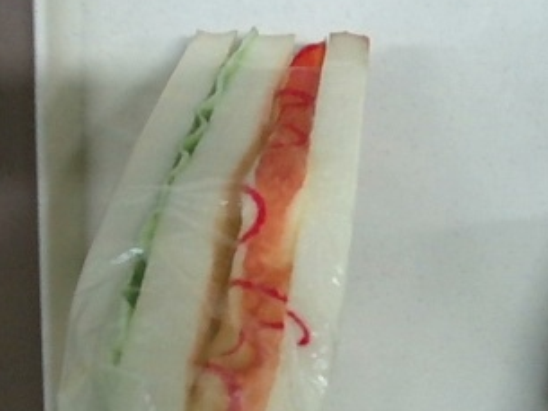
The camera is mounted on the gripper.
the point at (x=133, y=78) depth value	20.7 cm
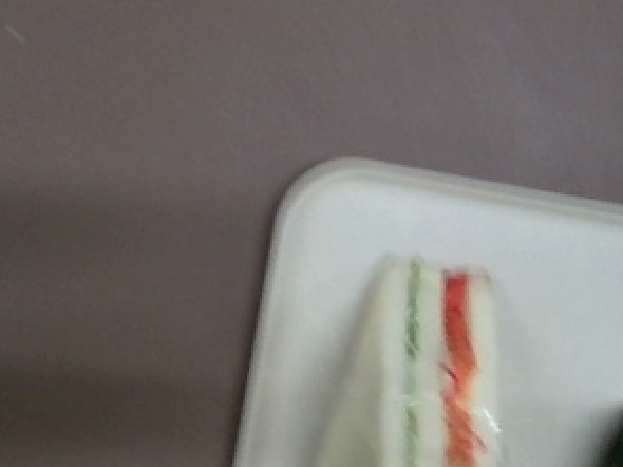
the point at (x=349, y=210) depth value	36.5 cm
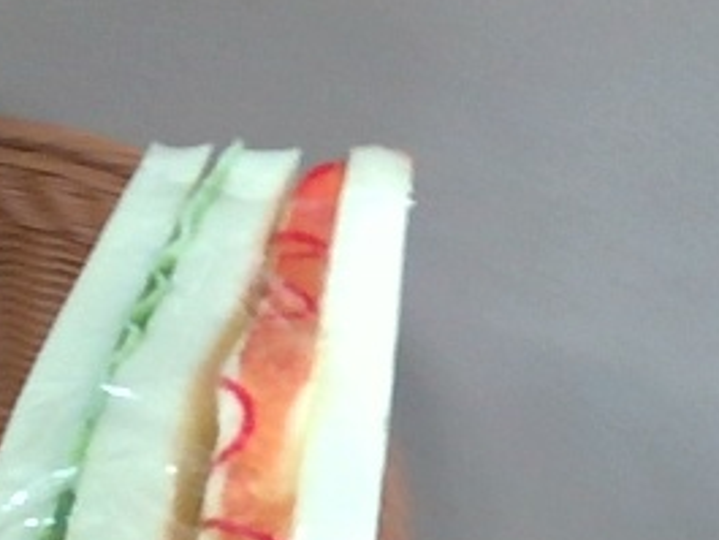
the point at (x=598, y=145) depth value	41.7 cm
